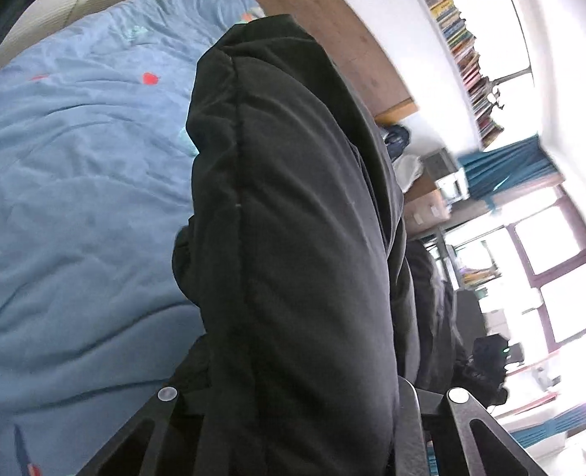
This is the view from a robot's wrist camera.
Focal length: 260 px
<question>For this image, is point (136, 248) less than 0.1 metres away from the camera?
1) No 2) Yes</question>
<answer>1) No</answer>
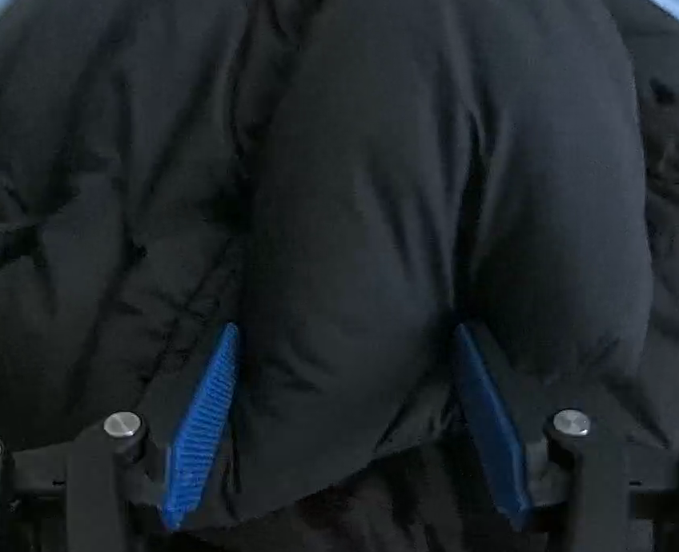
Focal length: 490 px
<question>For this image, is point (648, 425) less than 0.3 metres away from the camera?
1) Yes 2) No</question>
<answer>1) Yes</answer>
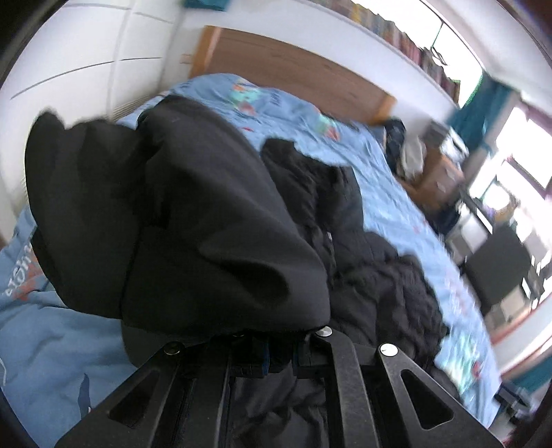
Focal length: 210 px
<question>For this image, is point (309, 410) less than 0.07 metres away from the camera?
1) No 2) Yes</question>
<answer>1) No</answer>
